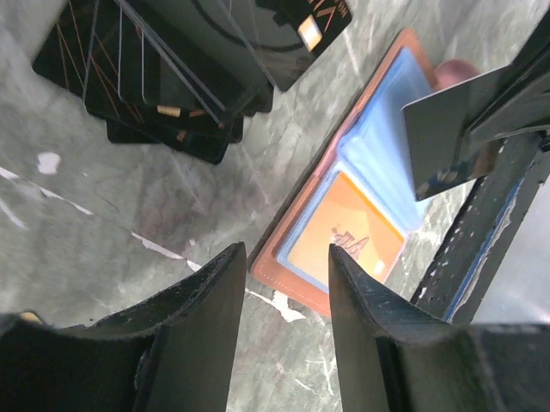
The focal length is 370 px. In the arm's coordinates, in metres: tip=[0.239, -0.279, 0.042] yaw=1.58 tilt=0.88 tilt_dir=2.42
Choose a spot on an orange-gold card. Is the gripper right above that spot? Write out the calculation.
Orange-gold card: at (349, 223)
Going straight down, the gripper lands at: (243, 229)
Gap right in the image ≈ 0.062 m
Gap up in the image ≈ -0.007 m
Image right, in the arm's axes = (cos(yaw), sin(yaw)) = (cos(1.58), sin(1.58)) = (-0.009, 1.000)
Image up, in the arm's axes = (-sin(yaw), cos(yaw)) = (-1.000, -0.009)
Move = gap right · image right + gap up · image up = 0.062 · (-0.009, 1.000) + (-0.007) · (-1.000, -0.009) = (0.006, 0.062) m
Target = tip + move = (0.239, -0.279) + (0.006, 0.062) = (0.245, -0.217) m
Length of the move = √(0.006² + 0.062²) = 0.062 m
Lined up (within 0.02 m)? 0.062 ≥ 0.02, so no
